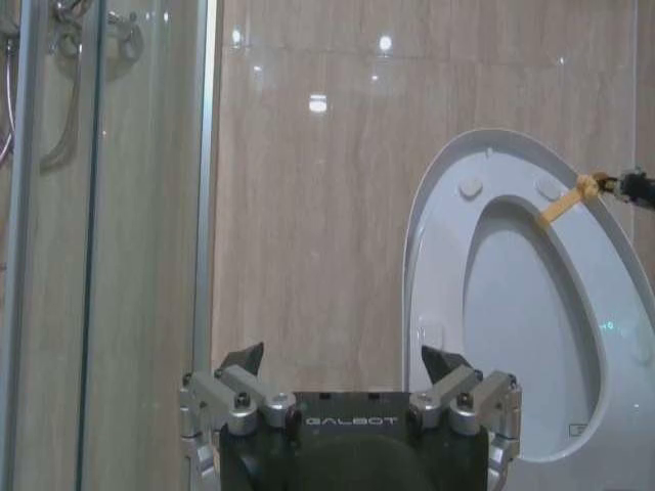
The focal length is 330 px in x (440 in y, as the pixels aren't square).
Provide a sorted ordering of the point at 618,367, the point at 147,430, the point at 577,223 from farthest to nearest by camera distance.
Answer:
the point at 147,430 → the point at 577,223 → the point at 618,367

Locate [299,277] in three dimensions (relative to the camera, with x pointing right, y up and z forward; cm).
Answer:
(-6.8, -5.2, 79.3)

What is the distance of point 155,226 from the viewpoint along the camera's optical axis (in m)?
0.60

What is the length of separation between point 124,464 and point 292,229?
18.53 inches

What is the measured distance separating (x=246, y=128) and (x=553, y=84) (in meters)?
0.79

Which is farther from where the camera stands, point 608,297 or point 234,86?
point 234,86

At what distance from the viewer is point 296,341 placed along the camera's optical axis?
2.543 feet

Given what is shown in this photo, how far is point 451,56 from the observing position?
842 millimetres

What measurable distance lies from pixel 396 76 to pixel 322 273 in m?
0.42

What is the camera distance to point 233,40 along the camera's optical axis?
82.7cm

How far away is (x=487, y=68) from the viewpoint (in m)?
0.84

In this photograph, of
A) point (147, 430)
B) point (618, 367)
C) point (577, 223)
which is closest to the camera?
point (618, 367)

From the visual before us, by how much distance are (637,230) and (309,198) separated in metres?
0.82

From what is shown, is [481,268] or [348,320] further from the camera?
[348,320]

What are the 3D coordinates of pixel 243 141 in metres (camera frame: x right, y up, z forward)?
(-0.209, 0.198, 0.821)

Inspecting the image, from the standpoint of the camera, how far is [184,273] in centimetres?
74.1

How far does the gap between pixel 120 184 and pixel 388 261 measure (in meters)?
0.56

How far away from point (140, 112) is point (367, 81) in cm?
52.2

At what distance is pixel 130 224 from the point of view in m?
0.52

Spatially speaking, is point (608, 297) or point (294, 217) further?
point (294, 217)

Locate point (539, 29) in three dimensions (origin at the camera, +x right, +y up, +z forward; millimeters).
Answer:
(553, 427, 850)

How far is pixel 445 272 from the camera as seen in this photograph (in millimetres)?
514

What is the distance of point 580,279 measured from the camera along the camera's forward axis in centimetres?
50.6
